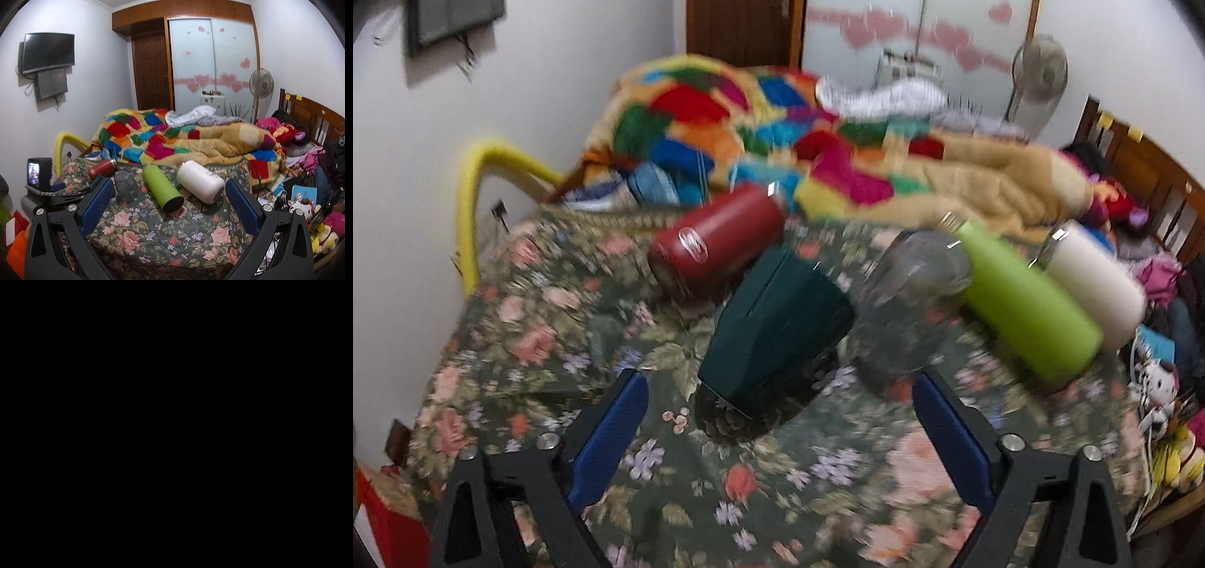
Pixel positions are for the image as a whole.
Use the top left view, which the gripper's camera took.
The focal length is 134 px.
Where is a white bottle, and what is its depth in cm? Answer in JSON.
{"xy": [199, 182], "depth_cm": 33.8}
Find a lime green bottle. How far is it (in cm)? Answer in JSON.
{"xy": [162, 187], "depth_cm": 35.4}
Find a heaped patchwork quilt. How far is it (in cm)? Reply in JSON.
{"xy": [172, 138], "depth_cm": 90.6}
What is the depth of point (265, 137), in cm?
63.0
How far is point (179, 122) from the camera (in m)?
1.06
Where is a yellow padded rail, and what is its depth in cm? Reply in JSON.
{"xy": [60, 141], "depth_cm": 108.0}
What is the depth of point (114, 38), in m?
1.83
